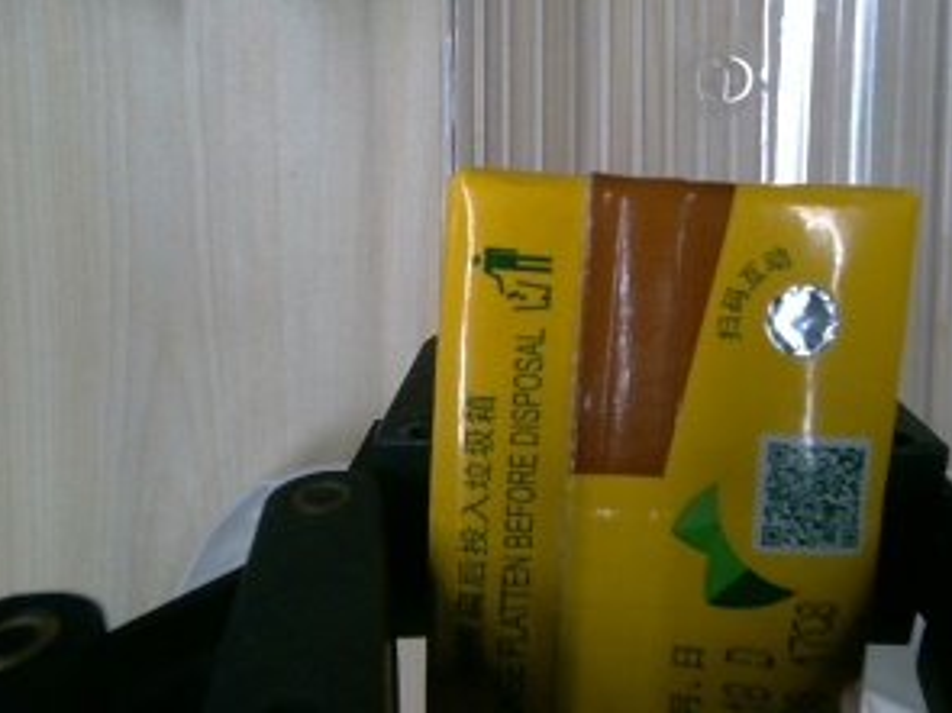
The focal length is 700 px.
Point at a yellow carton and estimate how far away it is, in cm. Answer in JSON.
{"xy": [676, 317], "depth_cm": 6.7}
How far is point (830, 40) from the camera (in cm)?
21.6
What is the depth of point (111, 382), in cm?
21.6
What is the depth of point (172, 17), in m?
0.210
